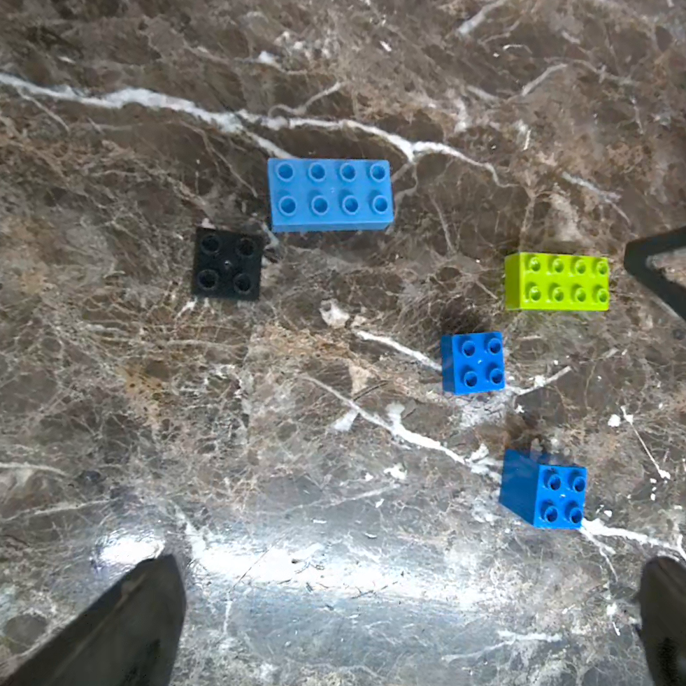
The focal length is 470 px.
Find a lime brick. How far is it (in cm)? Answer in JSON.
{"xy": [548, 280], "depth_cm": 28.4}
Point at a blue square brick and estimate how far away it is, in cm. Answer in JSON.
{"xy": [474, 354], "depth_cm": 26.5}
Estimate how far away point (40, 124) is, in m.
0.223
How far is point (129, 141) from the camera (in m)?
0.235
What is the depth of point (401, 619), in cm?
27.1
